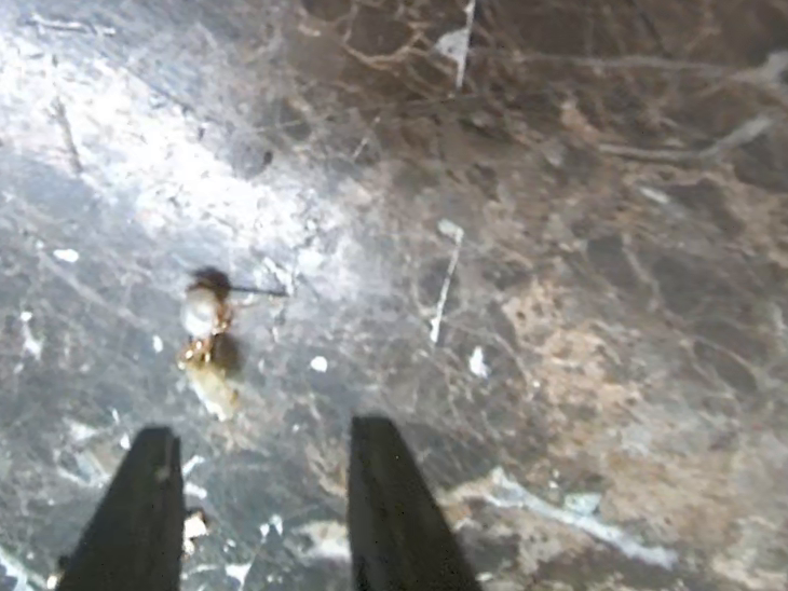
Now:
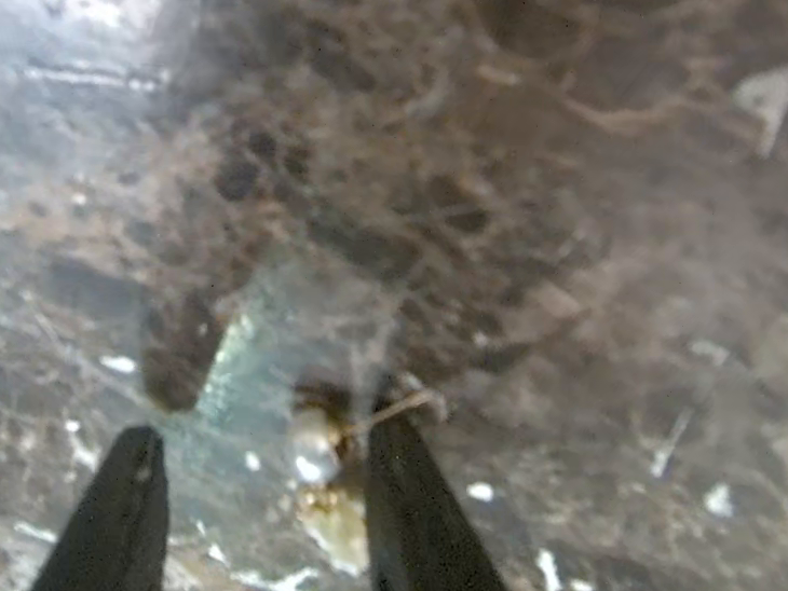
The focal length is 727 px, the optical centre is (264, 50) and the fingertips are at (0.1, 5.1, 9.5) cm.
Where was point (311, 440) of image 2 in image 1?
[199, 321]
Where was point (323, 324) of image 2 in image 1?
[209, 215]
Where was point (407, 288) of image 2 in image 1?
[263, 184]
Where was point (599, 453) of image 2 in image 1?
[395, 322]
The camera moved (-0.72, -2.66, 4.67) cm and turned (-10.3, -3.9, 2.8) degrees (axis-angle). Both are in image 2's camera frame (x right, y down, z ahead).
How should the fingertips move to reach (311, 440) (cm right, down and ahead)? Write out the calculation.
In image 1: (199, 321)
Lens distortion: small
Without the rotation = (199, 321) rotated by (10.3, 3.9, -2.8) degrees = (260, 181)
Parallax in y = 181 - 440 = -259 px
Pixels from centre = 181 - 50 = 131 px
Depth = (focal length · move down - pixels from centre · move ahead) / parallax = (727 · (-2.66) - 131 · 4.67) / (-259) = (-1933.82 - 611.77) / (-259) = -2545.59 / (-259) = 9.8 cm
Right of the camera ≈ 0.6 cm
Down from the camera ≈ 4.9 cm
Offset = (right, down, depth) - fingertips = (0.6, 4.9, 9.8) - (0.1, 5.1, 9.5) = (0.5, -0.2, 0.3) cm
Between the fingers? yes
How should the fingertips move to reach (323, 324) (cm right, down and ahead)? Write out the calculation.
In image 1: (209, 215)
Lens distortion: small
Without the rotation = (209, 215) rotated by (10.3, 3.9, -2.8) degrees = (264, 83)
Parallax in y = 83 - 324 = -241 px
Pixels from centre = 83 - 50 = 33 px
Depth = (focal length · move down - pixels from centre · move ahead) / parallax = (727 · (-2.66) - 33 · 4.67) / (-241) = (-1933.82 - 154.11) / (-241) = -2087.93 / (-241) = 8.7 cm
Right of the camera ≈ 0.7 cm
Down from the camera ≈ 3.0 cm
Offset = (right, down, depth) - fingertips = (0.7, 3.0, 8.7) - (0.1, 5.1, 9.5) = (0.6, -2.1, -0.8) cm
Between the fingers? no
